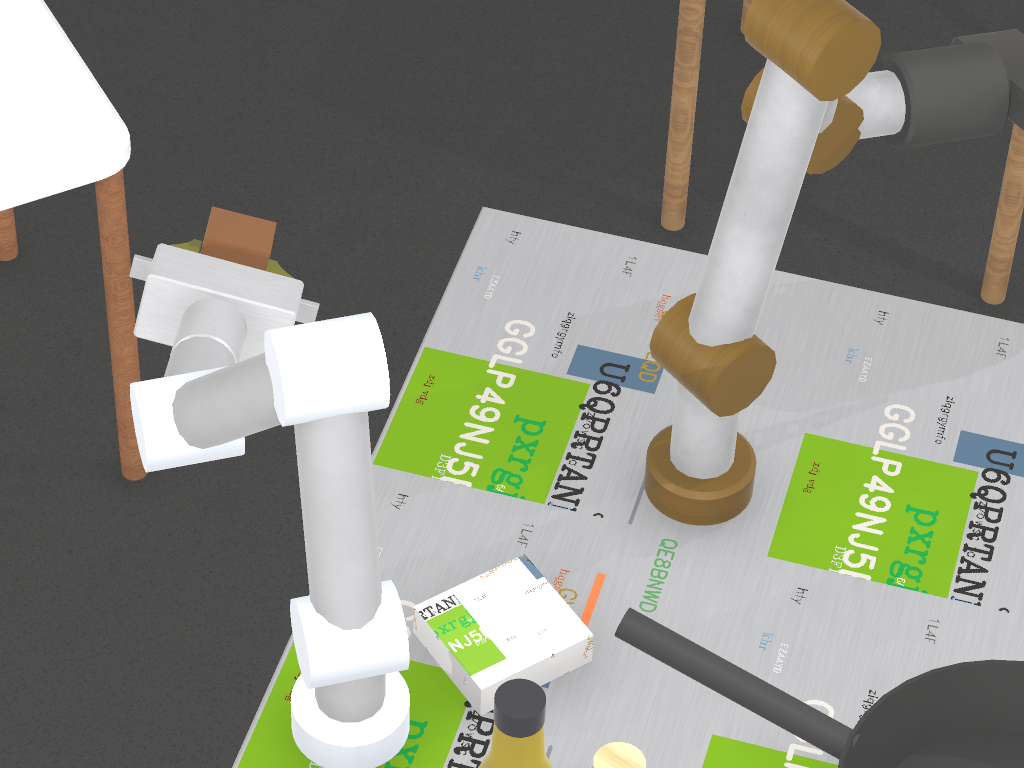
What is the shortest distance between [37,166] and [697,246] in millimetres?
916

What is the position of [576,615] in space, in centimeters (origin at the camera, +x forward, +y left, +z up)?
(203.7, -4.4, -15.7)

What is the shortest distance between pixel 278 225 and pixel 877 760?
1.655 meters

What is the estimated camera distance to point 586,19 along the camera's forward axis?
3.770 meters

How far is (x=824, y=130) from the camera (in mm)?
2105

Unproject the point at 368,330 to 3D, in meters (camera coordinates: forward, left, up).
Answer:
(1.813, 0.087, 0.032)

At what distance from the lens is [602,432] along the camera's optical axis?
7.215ft

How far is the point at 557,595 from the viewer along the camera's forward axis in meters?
2.049

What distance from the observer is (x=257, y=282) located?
2092mm

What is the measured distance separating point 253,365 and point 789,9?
40.4cm

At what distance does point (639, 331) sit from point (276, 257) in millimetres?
1232

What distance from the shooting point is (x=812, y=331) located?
2.280 meters

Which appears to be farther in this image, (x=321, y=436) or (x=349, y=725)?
(x=349, y=725)

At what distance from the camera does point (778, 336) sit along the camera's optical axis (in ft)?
7.465

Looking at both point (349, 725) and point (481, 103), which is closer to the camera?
point (349, 725)

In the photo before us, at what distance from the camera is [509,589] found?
2.052 meters

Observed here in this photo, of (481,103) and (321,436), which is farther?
(481,103)
